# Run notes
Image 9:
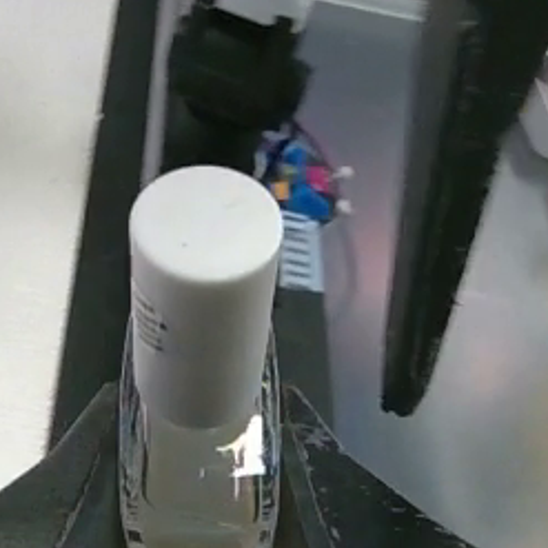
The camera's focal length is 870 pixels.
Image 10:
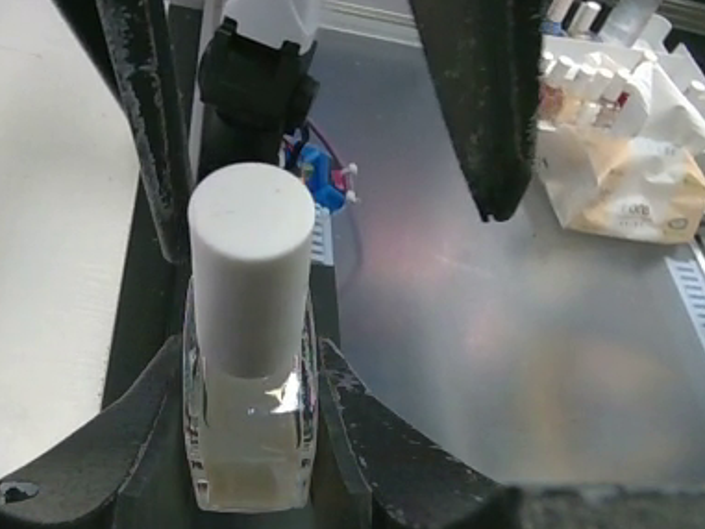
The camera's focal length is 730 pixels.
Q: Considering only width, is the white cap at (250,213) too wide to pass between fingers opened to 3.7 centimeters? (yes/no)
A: No
